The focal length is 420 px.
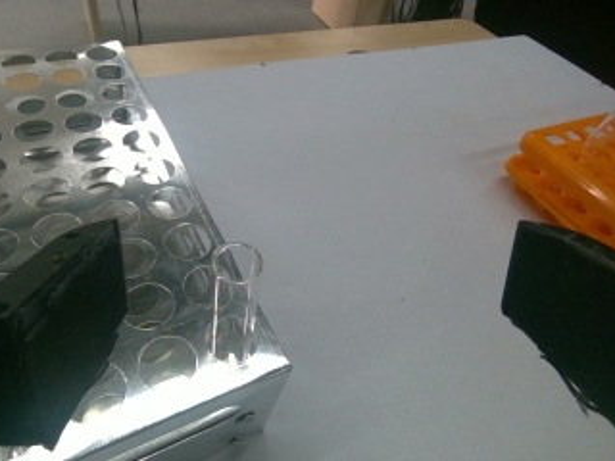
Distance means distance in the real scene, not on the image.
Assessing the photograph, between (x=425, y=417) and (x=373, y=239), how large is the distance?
0.118 metres

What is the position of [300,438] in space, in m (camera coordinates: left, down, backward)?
(0.004, 0.099, -0.199)

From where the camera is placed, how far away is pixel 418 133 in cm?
38.9

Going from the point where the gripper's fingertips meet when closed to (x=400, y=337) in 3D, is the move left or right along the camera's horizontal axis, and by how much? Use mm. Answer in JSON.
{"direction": "right", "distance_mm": 54}

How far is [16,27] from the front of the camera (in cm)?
166.0

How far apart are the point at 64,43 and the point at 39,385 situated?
2.016 metres

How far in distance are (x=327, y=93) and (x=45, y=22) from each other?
1935 millimetres

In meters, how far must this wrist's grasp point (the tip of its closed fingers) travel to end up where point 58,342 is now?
0.064

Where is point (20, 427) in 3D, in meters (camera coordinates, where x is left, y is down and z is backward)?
(0.044, 0.030, -0.060)

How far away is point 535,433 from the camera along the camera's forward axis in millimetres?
225

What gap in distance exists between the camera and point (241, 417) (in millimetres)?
161

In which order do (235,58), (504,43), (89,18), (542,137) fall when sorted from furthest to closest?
(89,18) → (504,43) → (235,58) → (542,137)

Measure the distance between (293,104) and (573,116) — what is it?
302mm

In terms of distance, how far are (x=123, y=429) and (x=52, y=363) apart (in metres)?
0.069

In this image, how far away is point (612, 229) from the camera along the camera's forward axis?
0.996ft

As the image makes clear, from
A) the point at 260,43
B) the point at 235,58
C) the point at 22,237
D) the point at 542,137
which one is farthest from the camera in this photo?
the point at 260,43

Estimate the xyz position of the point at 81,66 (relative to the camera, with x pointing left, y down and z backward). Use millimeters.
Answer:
(136, -99, -239)

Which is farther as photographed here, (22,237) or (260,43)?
(260,43)

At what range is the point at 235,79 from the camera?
1.296 ft

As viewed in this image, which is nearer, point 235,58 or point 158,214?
point 158,214

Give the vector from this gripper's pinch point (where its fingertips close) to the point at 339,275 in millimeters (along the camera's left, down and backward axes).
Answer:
(-20, 21, -153)

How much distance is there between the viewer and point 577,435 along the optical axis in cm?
23.0

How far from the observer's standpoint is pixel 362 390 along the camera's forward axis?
8.68 inches

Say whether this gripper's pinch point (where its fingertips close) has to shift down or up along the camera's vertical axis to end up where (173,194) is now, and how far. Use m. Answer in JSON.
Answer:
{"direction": "up", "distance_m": 0.024}

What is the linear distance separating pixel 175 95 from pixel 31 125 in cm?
18.0

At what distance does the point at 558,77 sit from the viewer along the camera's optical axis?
520 mm

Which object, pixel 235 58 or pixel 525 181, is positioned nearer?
pixel 525 181
